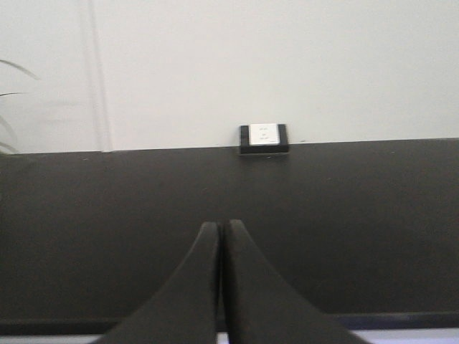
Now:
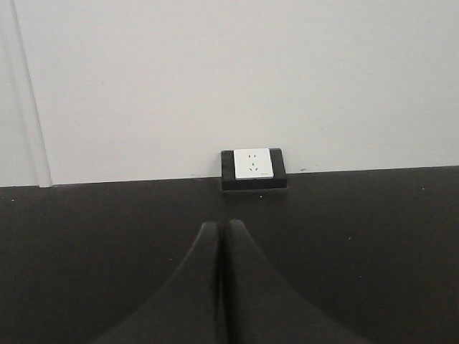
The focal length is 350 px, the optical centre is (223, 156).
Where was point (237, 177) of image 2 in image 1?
[251, 144]
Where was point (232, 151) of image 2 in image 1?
[248, 126]
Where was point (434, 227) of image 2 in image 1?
[392, 173]
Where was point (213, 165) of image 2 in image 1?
[233, 136]
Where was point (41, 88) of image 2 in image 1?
[107, 76]
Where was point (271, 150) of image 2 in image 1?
[278, 125]
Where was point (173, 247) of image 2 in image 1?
[207, 183]
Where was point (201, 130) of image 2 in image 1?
[224, 109]
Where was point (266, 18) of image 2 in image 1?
[274, 23]
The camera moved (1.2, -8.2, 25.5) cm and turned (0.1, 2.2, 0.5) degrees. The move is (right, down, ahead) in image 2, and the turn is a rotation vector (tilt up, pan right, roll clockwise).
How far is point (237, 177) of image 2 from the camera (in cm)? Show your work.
Same point in image 1: (251, 144)
Lens distortion: small
Corrected for the turn = (251, 144) rotated by (-0.1, -2.2, -0.5) degrees = (237, 144)
Parallax in y = 144 - 177 = -33 px
Pixels from centre = 144 - 156 = -12 px
Depth = (focal length * move down - pixels from centre * move ahead) / parallax = (350 * (-8.2) - (-12) * 25.5) / (-33) = (-2870 - (-306)) / (-33) = -2564 / (-33) = 77.7 cm
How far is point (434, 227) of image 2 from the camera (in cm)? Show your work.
Same point in image 1: (392, 173)
Lens distortion: small
Corrected for the turn = (392, 173) rotated by (-0.1, -2.2, -0.5) degrees = (376, 172)
Parallax in x = 376 - 434 = -58 px
Pixels from centre = 376 - 223 = 153 px
Depth = (focal length * move right - pixels from centre * move ahead) / parallax = (350 * 1.2 - 153 * 25.5) / (-58) = (420 - 3901.5) / (-58) = -3481.5 / (-58) = 60.0 cm
